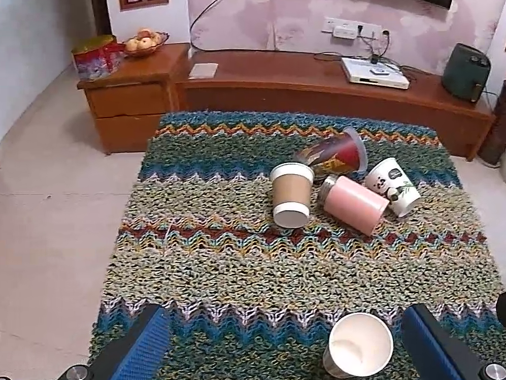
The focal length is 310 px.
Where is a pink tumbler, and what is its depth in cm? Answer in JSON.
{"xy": [356, 203], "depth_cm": 46.3}
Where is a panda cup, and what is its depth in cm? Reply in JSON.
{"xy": [393, 186], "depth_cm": 49.1}
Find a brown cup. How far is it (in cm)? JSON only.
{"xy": [291, 194], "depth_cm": 45.8}
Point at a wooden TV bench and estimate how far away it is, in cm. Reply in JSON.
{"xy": [323, 85], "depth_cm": 136.2}
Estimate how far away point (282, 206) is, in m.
0.451
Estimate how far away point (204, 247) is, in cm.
46.5
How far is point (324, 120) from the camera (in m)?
0.680
